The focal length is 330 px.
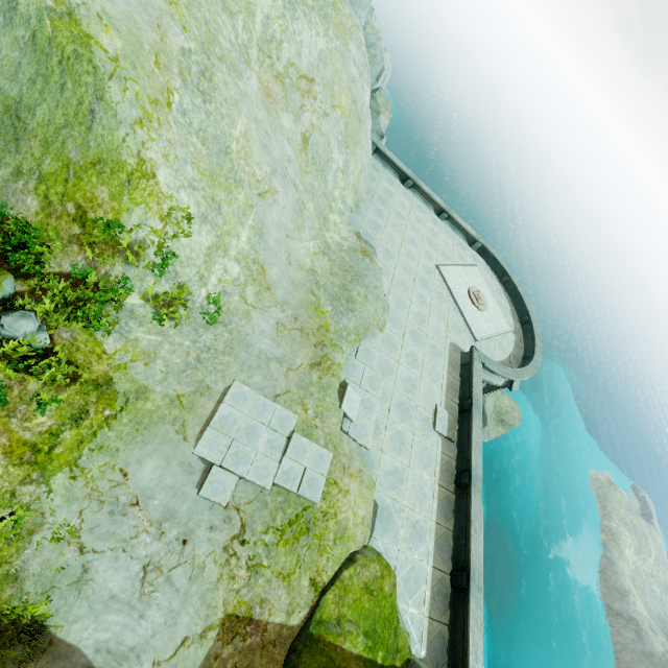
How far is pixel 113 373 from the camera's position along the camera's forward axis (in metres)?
8.37

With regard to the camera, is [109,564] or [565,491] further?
[565,491]

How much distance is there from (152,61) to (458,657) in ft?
64.6

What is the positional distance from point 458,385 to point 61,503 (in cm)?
1659

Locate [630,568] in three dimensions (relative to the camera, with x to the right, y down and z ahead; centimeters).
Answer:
(3384, 2670, 3806)

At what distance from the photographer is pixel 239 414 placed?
32.5 feet

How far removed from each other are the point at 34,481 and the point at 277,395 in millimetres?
6050

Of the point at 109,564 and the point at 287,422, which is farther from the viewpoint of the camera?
the point at 287,422

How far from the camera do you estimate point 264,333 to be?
11773 mm

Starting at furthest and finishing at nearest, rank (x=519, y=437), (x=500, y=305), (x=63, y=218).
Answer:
(x=519, y=437), (x=500, y=305), (x=63, y=218)

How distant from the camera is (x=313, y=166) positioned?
16.5 meters

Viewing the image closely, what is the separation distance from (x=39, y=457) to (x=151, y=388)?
2611 millimetres

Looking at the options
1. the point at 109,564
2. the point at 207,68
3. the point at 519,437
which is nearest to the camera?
the point at 109,564

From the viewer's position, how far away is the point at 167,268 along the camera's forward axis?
10.0m

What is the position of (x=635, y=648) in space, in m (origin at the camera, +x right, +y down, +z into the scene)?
(28.33, 29.61, 31.42)

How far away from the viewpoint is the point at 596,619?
3319cm

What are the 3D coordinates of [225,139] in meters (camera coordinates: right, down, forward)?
(-3.53, -6.36, 10.91)

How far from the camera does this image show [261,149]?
1232 cm

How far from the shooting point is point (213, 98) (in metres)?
10.3

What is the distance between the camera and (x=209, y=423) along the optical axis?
9367 millimetres

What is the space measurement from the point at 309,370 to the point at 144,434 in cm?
556

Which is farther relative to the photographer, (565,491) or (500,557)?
(565,491)

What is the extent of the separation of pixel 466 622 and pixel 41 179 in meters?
17.8
